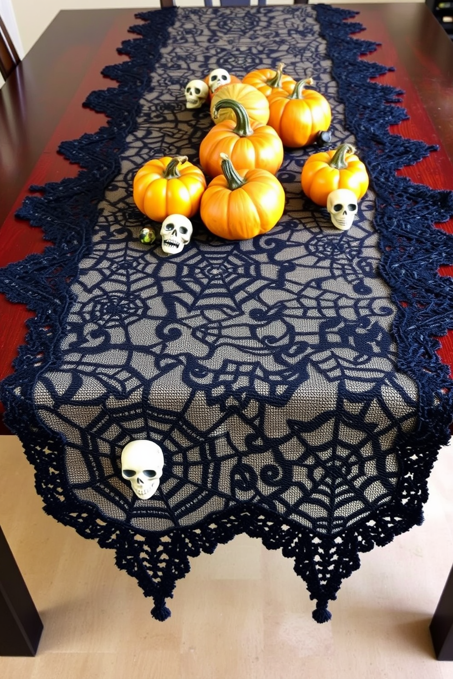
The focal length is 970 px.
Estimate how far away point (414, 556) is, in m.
1.286
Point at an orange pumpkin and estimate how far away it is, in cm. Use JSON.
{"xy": [242, 202], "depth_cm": 97.7}
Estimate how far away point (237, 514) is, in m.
0.944
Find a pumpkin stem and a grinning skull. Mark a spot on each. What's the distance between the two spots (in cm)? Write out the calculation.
Pumpkin stem: at (239, 116), depth ≈ 103.7 cm
Grinning skull: at (143, 466), depth ≈ 87.3 cm
Difference across the image ≈ 36.3 cm
Depth difference = 103.7 - 87.3 = 16.4 cm
Distance = √(difference across the image² + depth difference²) = √(36.3² + 16.4²) = 39.8 cm
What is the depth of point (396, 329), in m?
0.901
